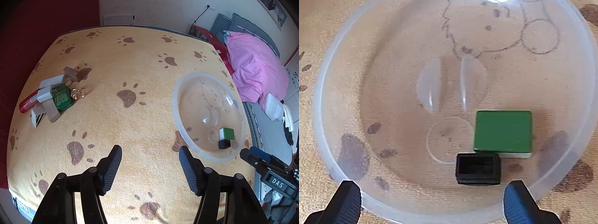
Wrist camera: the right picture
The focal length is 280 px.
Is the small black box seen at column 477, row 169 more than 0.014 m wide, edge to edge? Yes
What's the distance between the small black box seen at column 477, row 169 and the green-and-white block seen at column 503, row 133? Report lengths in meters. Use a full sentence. The 3D distance between the small black box seen at column 477, row 169 and the green-and-white block seen at column 503, row 133 comes to 0.029 m.
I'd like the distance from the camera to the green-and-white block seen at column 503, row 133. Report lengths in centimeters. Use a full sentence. The green-and-white block seen at column 503, row 133 appears at a camera distance of 18.0 cm.
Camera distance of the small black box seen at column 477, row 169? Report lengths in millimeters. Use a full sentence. The camera sees the small black box seen at column 477, row 169 at a depth of 175 mm.
